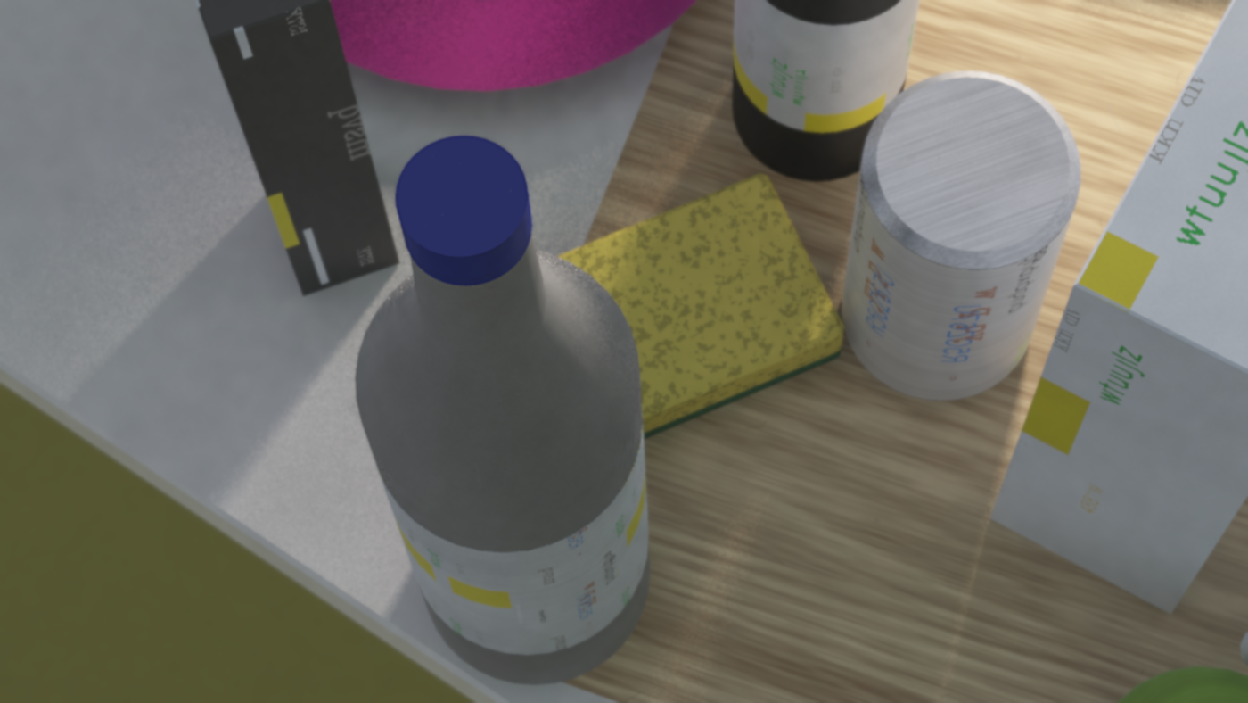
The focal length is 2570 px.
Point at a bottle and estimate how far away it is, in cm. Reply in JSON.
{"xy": [506, 426], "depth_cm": 64.8}
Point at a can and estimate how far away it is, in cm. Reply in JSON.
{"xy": [956, 233], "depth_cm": 76.7}
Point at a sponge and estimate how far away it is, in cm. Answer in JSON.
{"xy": [715, 301], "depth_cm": 86.6}
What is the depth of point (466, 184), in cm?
57.9
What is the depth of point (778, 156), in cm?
89.7
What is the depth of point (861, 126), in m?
0.87
